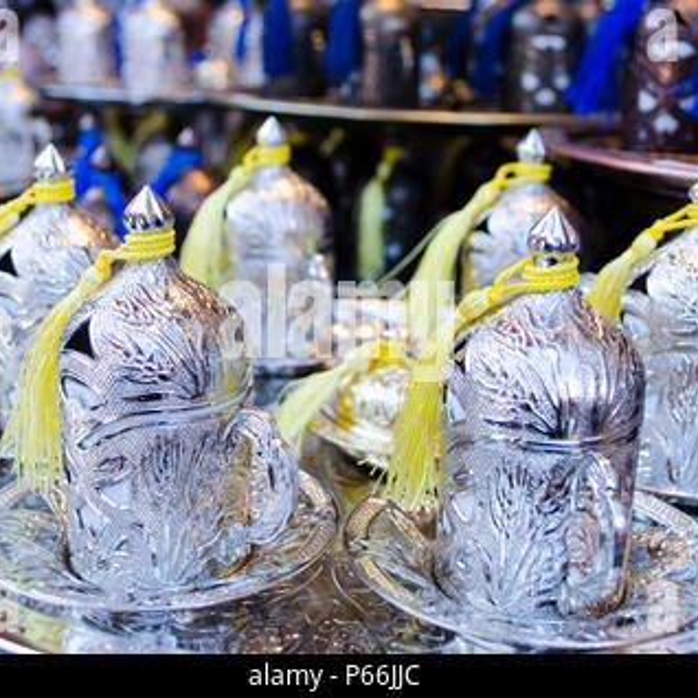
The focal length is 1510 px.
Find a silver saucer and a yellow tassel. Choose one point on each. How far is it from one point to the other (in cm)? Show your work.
Silver saucer: at (639, 620), depth ~ 44.0 cm
Yellow tassel: at (42, 367), depth ~ 45.6 cm
Difference in the image plane ~ 19.2 cm
Depth difference = 45.6 - 44.0 = 1.6 cm
Distance = sqrt(difference in the image plane**2 + depth difference**2) = sqrt(19.2**2 + 1.6**2) = 19.3 cm
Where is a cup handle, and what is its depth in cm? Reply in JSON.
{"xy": [595, 541], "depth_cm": 43.8}
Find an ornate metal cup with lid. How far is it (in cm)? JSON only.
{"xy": [532, 442], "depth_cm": 43.3}
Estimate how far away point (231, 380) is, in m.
0.459
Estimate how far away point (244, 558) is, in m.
0.474
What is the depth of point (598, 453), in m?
0.434
